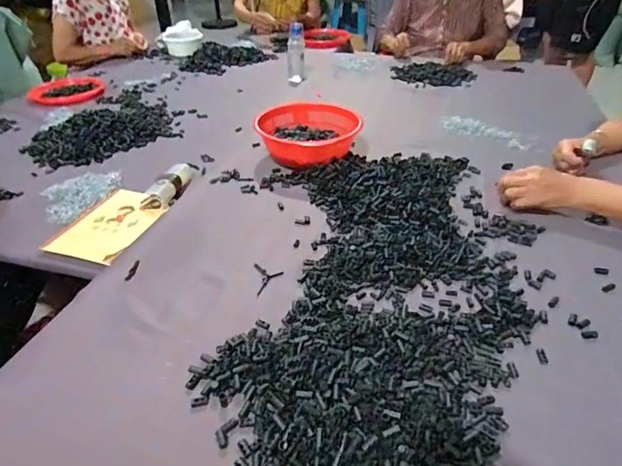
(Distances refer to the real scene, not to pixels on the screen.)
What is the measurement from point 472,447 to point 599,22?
2565 millimetres

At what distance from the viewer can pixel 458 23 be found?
76.28 inches

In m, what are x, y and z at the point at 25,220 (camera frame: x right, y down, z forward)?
(-0.561, -0.025, 0.837)

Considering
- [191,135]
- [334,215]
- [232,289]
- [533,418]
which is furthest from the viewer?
[191,135]

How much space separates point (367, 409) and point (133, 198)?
0.650 m

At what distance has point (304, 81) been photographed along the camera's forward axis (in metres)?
1.582

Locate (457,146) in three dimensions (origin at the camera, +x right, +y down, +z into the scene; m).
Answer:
(0.374, -0.222, 1.086)

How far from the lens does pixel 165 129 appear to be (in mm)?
1227

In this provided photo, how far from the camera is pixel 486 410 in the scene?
1.566 feet

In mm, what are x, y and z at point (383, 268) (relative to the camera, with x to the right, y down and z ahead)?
(113, 55, 660)

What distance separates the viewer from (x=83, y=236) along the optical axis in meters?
0.783

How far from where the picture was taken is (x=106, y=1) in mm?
2016

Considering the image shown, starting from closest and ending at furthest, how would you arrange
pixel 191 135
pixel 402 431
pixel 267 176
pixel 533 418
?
pixel 402 431
pixel 533 418
pixel 267 176
pixel 191 135

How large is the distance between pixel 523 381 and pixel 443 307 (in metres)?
0.138

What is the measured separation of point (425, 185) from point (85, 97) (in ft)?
4.164

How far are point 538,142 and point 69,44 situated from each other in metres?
1.946

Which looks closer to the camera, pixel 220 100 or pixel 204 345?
pixel 204 345

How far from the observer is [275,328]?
0.577 metres

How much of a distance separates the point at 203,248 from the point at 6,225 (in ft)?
1.387

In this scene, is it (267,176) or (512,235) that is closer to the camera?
(512,235)

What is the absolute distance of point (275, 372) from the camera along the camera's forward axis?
49.6 centimetres

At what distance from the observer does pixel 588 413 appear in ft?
1.606

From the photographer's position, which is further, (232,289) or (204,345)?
(232,289)
